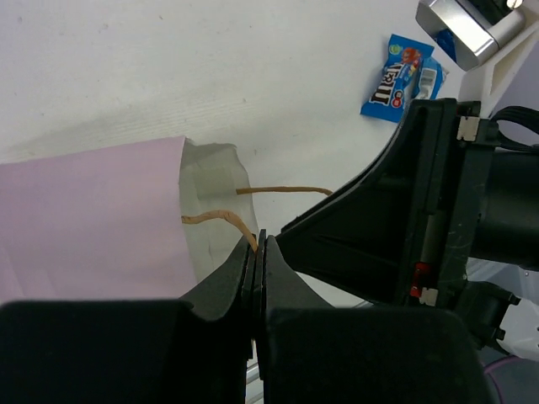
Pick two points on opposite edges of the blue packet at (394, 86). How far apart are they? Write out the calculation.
True size ≈ 12.9 cm
Edges: (381, 118), (413, 40)
Apparent size = √((413 − 381)² + (118 − 40)²) = 84 px
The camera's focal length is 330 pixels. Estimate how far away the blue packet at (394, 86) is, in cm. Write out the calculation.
Depth = focal length × true size / apparent size = 330 × 12.9 / 84 = 50.7 cm
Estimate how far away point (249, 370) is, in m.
0.10
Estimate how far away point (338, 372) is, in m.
0.03
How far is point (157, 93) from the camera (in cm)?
37.0
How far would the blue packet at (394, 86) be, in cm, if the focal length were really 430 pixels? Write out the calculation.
Depth = focal length × true size / apparent size = 430 × 12.9 / 84 = 66.0 cm
